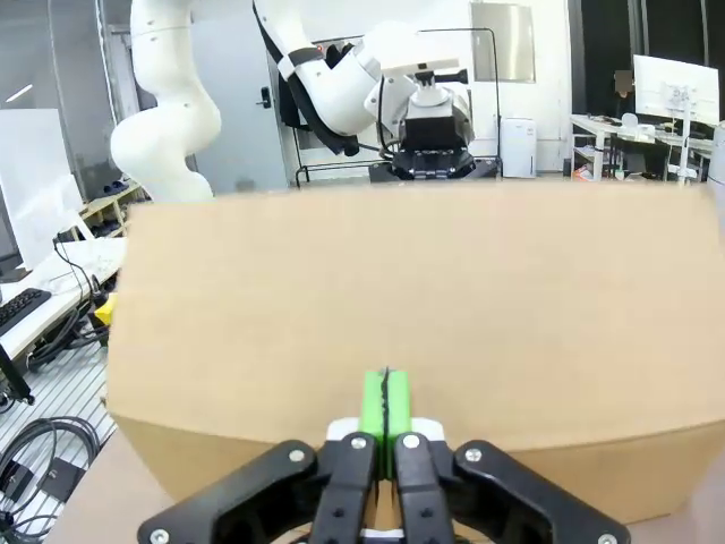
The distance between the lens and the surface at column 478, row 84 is 11.2 feet.
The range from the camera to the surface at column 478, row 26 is 10.3 feet.
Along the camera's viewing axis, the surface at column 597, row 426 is 0.5 feet out.
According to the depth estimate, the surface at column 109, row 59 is 8.7 feet from the camera.
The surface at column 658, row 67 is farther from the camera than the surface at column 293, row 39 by 4.5 feet.
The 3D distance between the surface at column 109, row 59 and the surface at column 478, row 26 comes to 11.0 feet.
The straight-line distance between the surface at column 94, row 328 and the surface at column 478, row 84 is 12.3 feet.
